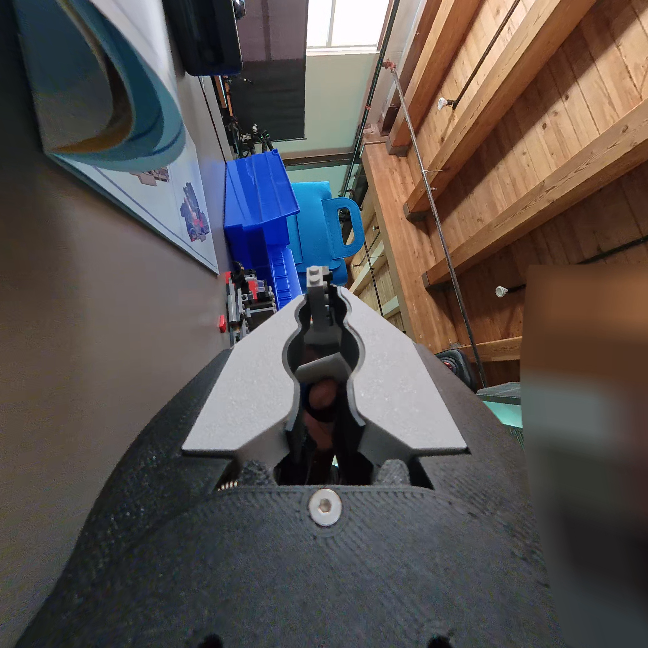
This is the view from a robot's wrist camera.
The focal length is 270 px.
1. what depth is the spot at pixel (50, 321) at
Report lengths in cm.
6.6
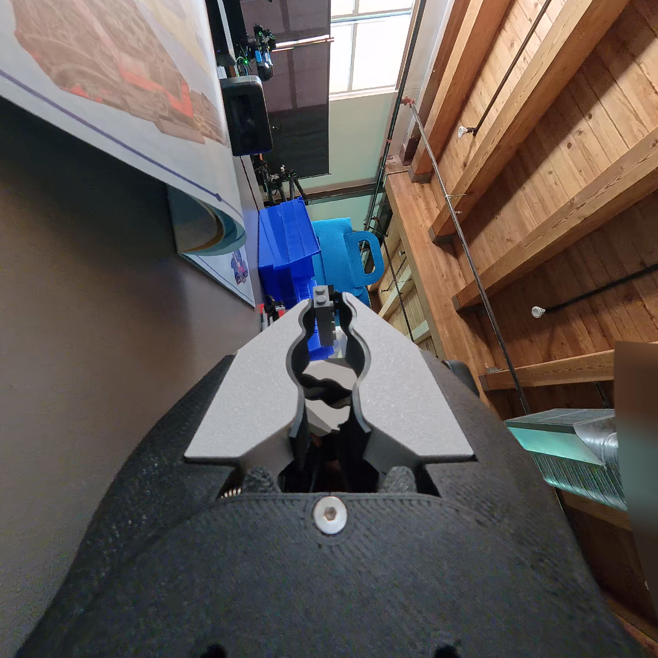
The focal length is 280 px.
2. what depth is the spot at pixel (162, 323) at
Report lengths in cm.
11.7
